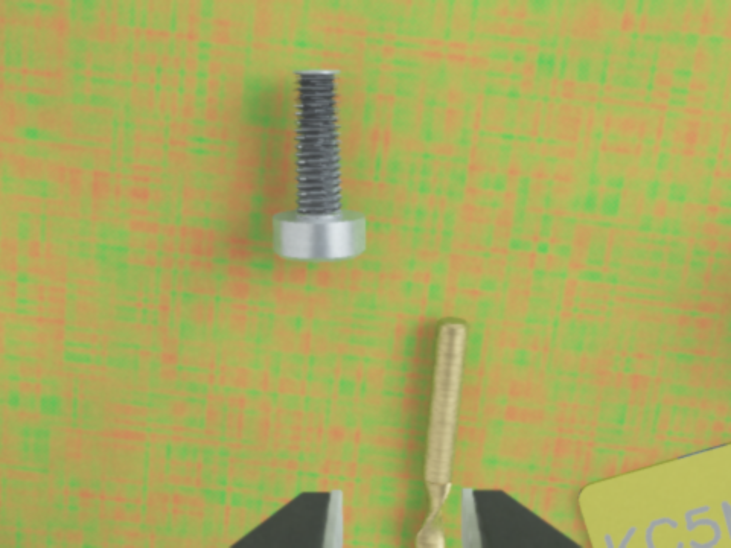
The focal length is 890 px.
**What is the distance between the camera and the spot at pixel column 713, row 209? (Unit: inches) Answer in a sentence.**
The camera is separated from the spot at pixel column 713, row 209 by 5.9 inches.

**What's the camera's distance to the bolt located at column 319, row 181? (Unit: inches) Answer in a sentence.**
The distance between the lens and the bolt located at column 319, row 181 is 5.7 inches.

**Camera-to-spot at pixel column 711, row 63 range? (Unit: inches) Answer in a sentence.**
The spot at pixel column 711, row 63 sits 5.7 inches from the camera.

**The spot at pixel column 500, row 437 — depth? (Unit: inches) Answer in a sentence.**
The range from the camera to the spot at pixel column 500, row 437 is 6.4 inches.

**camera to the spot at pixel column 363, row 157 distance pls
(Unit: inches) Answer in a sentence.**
The distance from the camera to the spot at pixel column 363, row 157 is 6.0 inches.

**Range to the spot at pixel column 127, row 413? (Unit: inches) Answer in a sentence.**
The range from the camera to the spot at pixel column 127, row 413 is 6.5 inches.

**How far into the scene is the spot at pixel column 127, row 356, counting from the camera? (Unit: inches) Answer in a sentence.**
In this image, the depth of the spot at pixel column 127, row 356 is roughly 6.4 inches.

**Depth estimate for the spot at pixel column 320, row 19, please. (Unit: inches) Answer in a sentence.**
The range from the camera to the spot at pixel column 320, row 19 is 5.8 inches.

